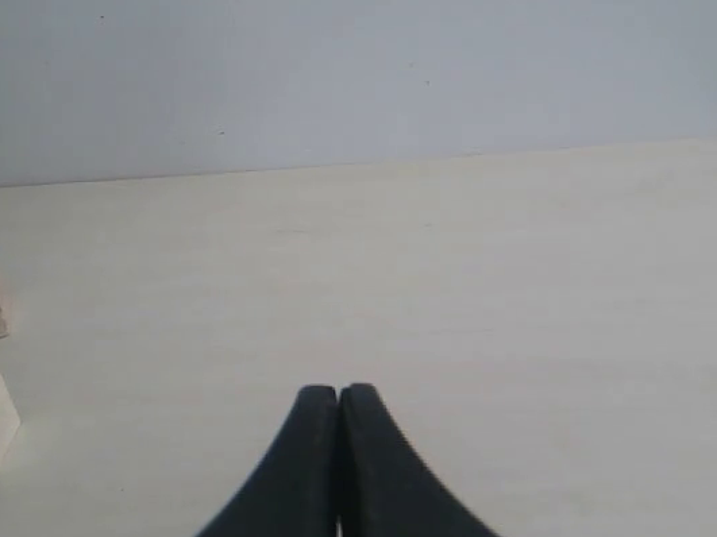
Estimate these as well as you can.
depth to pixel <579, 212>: 58.4 cm
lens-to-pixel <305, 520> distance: 7.6 cm
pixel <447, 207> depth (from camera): 60.6 cm
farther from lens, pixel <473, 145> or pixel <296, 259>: Pixel <473, 145>
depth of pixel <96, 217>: 62.5 cm
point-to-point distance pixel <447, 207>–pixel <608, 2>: 24.1 cm
